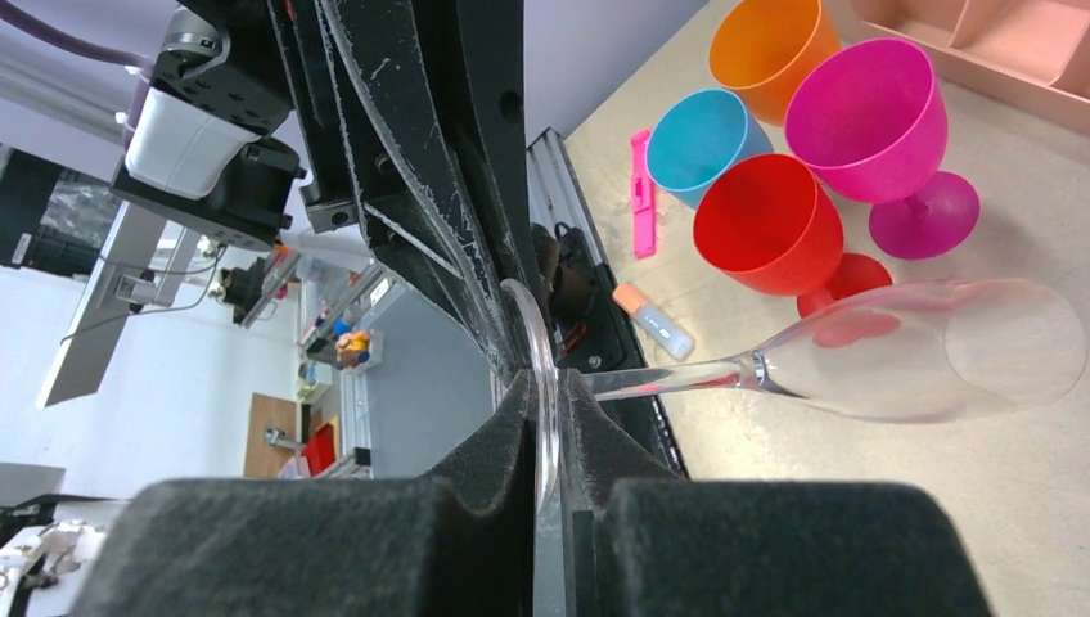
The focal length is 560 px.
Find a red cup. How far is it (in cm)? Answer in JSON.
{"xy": [766, 224], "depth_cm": 40.7}
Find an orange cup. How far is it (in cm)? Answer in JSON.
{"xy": [778, 39], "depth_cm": 42.8}
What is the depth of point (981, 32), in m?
0.419
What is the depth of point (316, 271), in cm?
132.9
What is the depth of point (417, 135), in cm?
15.2
